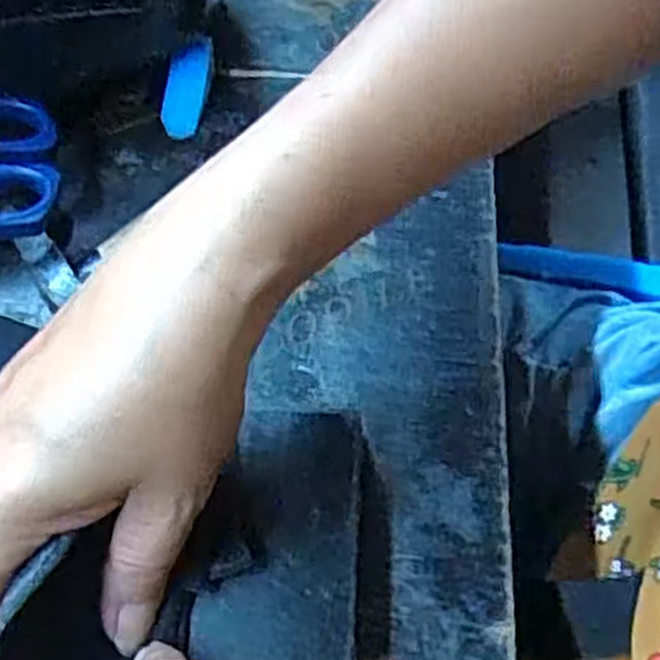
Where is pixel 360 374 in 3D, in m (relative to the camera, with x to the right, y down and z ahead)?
(0.012, 0.018, 0.351)

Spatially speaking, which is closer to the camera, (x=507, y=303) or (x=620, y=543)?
(x=620, y=543)

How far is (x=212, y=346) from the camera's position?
23.0 centimetres

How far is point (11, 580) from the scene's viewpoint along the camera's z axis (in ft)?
0.788

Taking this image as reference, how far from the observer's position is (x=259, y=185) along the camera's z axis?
23.6 cm

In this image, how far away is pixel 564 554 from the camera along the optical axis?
41.6cm

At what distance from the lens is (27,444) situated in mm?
231

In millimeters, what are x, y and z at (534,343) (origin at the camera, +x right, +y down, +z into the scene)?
(113, 7, 499)

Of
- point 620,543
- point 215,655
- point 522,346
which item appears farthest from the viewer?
point 522,346

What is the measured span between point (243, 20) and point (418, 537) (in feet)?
0.925

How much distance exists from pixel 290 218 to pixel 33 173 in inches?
6.30

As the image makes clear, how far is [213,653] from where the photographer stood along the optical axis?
0.277 m

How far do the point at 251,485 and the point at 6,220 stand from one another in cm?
13.9

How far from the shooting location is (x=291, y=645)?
27.9 centimetres

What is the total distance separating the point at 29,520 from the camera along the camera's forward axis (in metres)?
0.235

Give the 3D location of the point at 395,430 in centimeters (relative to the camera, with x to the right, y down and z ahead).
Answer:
(2.4, 3.8, 33.8)

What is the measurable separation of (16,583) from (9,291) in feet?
0.544

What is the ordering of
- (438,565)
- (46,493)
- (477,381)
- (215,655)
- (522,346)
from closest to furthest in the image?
(46,493) < (215,655) < (438,565) < (477,381) < (522,346)

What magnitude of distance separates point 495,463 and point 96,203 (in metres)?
0.206

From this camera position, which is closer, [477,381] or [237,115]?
[477,381]

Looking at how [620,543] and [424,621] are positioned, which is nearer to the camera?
[424,621]

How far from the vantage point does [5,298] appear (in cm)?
36.9

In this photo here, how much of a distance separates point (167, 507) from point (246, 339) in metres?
0.054
